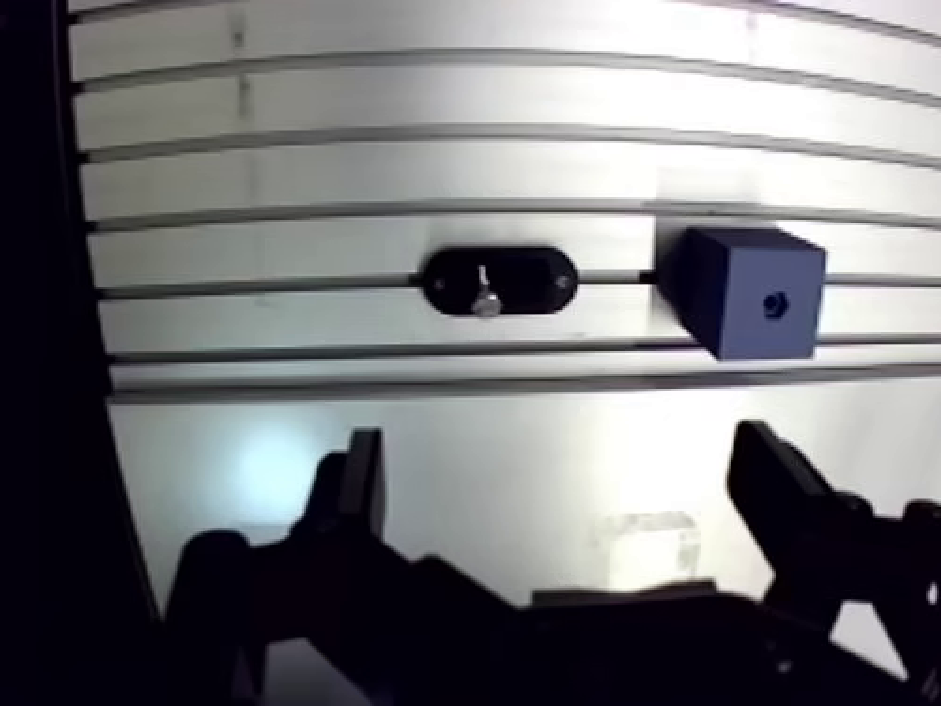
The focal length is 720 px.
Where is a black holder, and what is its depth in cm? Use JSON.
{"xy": [543, 282], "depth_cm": 47.3}
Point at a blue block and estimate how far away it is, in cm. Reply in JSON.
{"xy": [725, 282], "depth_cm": 42.2}
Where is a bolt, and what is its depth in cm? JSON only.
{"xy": [487, 291], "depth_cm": 44.5}
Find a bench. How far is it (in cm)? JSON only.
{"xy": [581, 115], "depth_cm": 44.7}
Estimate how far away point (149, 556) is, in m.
0.543
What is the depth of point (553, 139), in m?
0.453
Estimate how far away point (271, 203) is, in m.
0.461
